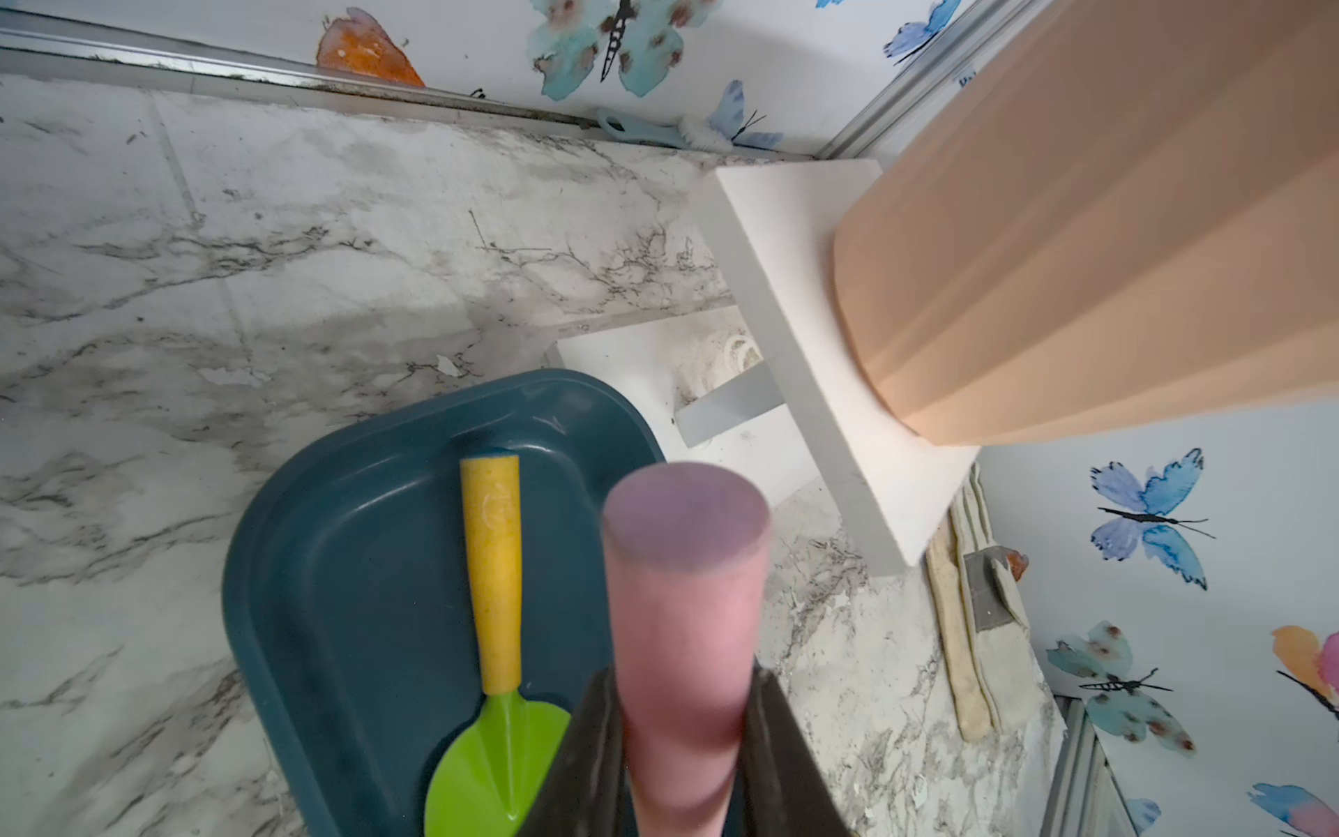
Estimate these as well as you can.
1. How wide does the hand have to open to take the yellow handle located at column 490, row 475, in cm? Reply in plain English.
Width-wise, the yellow handle located at column 490, row 475 comes in at 2.3 centimetres.
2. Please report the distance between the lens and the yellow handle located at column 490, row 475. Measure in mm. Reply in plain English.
The yellow handle located at column 490, row 475 has a depth from the camera of 210 millimetres.
